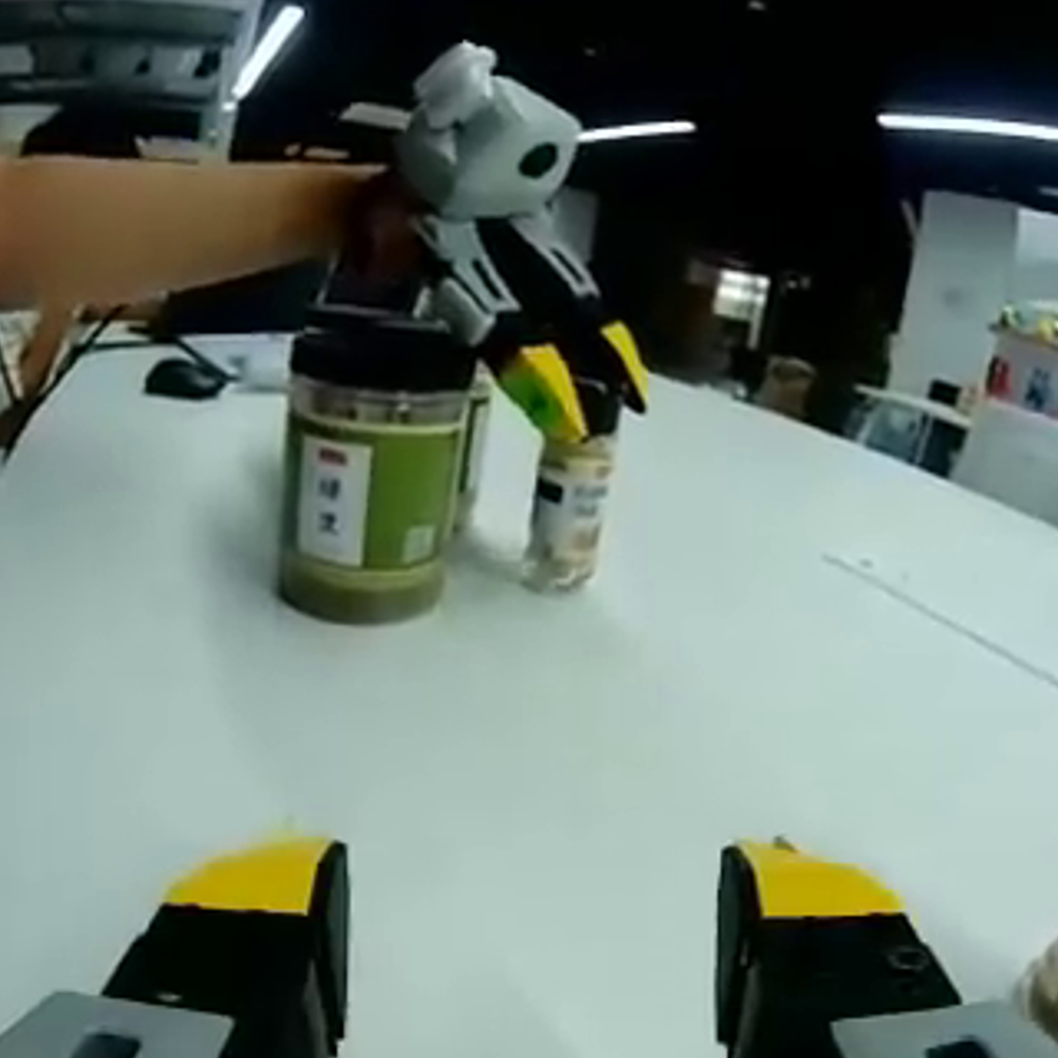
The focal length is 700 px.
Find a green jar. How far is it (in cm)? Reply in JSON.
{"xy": [378, 388], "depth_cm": 27.4}
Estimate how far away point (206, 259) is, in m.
0.340
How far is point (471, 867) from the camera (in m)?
0.187
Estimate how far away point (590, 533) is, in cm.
36.0
